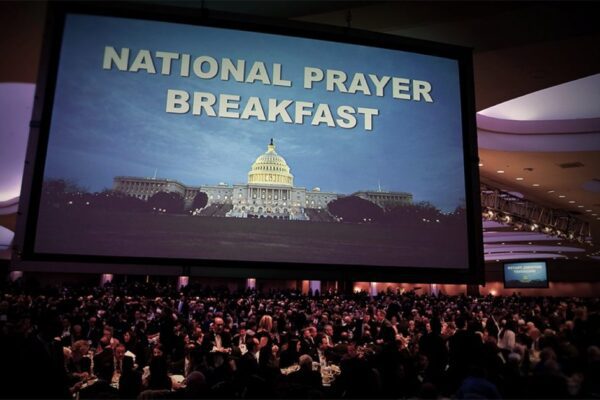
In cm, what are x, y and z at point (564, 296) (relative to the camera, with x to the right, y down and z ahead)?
(286, 104, 526)

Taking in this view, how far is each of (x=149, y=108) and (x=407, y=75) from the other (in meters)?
3.24

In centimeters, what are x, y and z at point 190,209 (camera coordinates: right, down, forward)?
(-125, 11, 554)

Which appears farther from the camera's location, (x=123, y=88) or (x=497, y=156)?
(x=497, y=156)

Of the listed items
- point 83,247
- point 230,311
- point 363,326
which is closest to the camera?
point 83,247

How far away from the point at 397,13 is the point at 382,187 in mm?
2295

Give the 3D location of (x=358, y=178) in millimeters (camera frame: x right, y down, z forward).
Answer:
(713, -262, 5930)

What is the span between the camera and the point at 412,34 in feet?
22.5

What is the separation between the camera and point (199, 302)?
770 inches

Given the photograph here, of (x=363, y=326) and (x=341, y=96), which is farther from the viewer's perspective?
(x=363, y=326)

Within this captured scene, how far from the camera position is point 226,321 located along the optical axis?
11.8 metres

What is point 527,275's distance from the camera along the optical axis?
105 feet

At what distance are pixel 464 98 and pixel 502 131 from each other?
7.37 metres

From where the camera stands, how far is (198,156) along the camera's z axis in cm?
566

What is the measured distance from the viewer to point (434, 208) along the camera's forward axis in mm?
6070

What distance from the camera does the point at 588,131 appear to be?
12602 mm

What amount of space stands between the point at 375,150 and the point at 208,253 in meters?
2.38

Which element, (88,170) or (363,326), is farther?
(363,326)

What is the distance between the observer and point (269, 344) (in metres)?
7.67

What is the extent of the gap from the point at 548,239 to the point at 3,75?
2778cm

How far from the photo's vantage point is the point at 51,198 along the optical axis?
5.33 meters

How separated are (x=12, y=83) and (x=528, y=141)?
12.2 metres

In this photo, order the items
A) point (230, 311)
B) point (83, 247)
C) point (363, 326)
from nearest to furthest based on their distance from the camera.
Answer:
point (83, 247) → point (363, 326) → point (230, 311)
